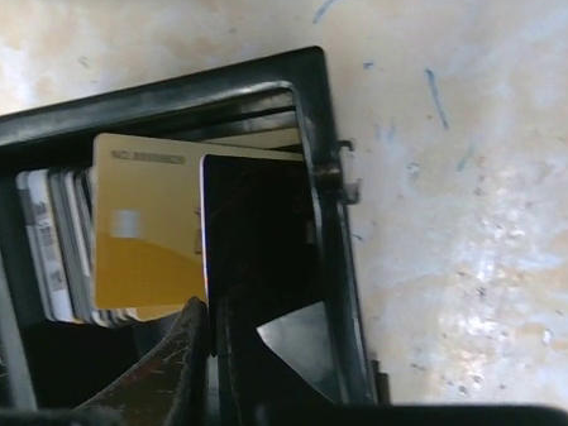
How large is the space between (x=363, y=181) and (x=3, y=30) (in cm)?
17.5

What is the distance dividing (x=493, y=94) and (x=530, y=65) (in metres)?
0.016

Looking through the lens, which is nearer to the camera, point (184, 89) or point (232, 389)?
point (232, 389)

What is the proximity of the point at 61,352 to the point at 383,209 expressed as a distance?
0.137 metres

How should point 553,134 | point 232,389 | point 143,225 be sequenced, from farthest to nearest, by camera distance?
point 553,134
point 143,225
point 232,389

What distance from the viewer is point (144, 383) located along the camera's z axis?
0.277 feet

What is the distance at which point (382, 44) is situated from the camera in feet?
0.718

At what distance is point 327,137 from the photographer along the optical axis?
149 millimetres

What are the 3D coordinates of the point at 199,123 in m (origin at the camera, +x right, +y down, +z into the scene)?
(-0.027, -0.028, 0.173)

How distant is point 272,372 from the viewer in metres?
0.092

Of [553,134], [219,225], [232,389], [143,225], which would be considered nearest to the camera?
[232,389]

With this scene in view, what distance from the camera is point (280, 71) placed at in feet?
0.486

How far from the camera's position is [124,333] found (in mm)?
235

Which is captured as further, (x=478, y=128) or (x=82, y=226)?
(x=478, y=128)

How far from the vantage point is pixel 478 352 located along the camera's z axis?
231 millimetres

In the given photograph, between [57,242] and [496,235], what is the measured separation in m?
0.166

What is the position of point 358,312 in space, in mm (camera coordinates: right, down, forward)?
(21, 28, 157)

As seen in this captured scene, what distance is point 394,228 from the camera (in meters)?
0.229

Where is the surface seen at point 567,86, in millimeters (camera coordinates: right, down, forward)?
(104, -46, 213)

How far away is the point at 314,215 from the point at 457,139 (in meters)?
0.094

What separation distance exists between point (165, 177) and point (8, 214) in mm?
56

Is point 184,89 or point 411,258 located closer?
point 184,89

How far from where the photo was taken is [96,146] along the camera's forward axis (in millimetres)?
160
